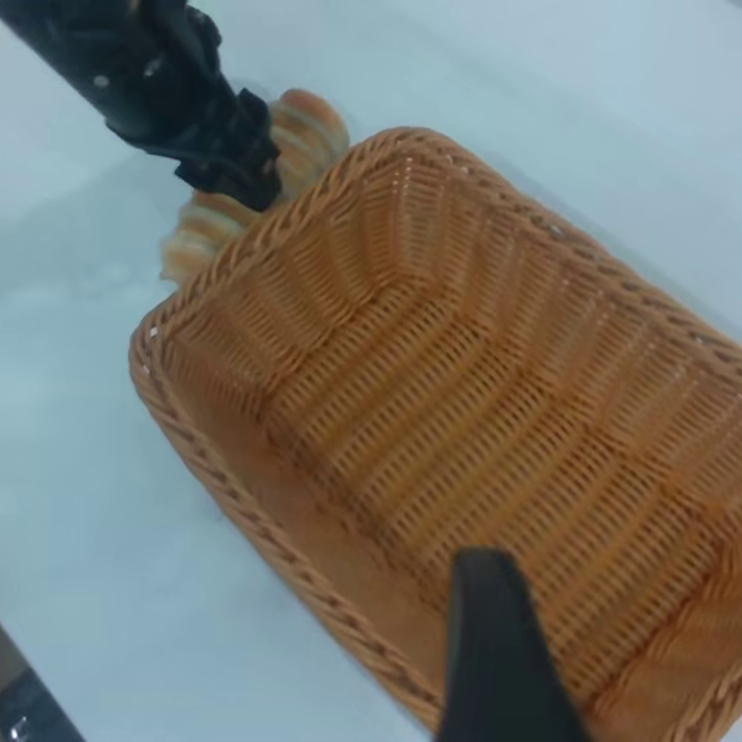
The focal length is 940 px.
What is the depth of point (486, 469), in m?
0.469
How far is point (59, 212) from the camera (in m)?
0.588
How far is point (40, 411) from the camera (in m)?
0.533
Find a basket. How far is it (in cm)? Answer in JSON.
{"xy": [453, 419], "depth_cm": 48.2}
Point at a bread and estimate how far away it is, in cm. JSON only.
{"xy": [302, 122], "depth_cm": 49.9}
